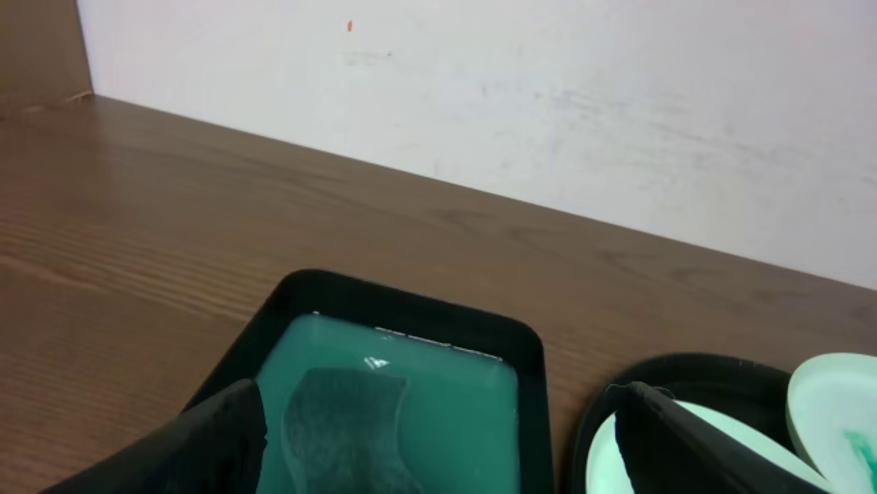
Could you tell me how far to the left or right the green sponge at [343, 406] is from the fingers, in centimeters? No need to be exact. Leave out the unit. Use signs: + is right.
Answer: -6
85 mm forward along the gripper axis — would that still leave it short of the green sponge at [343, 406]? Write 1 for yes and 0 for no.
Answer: 1
